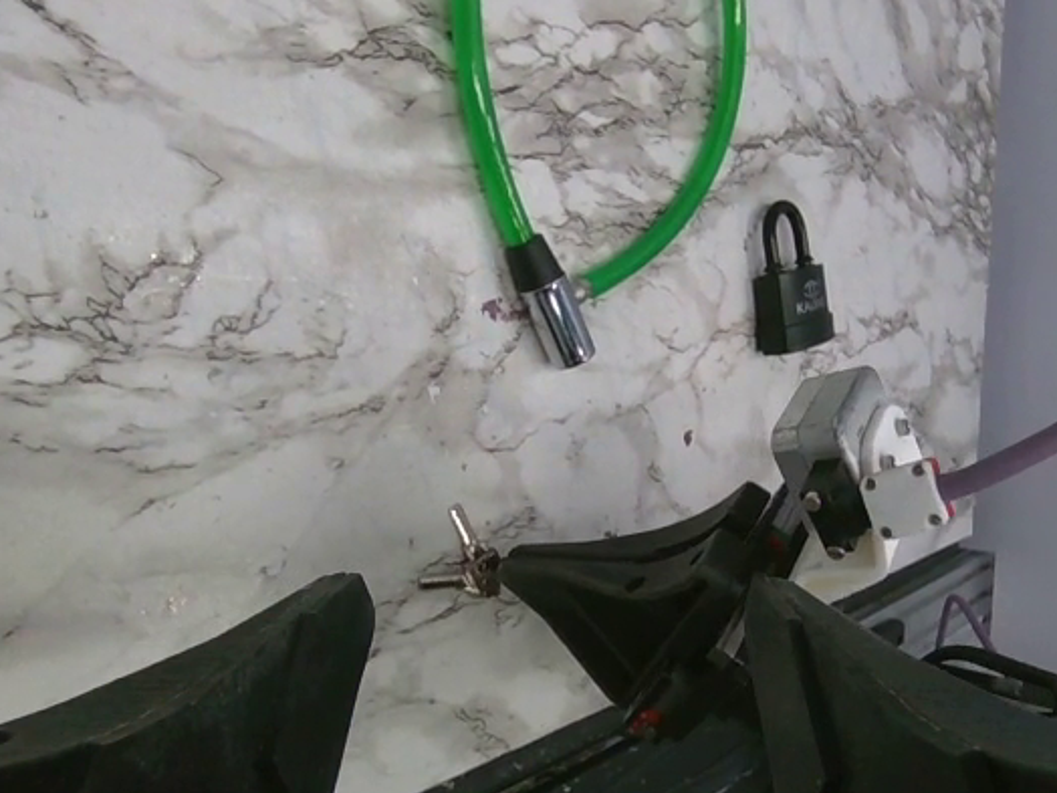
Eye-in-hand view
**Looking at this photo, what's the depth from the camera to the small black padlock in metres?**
roughly 0.470 metres

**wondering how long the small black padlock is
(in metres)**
roughly 0.089 metres

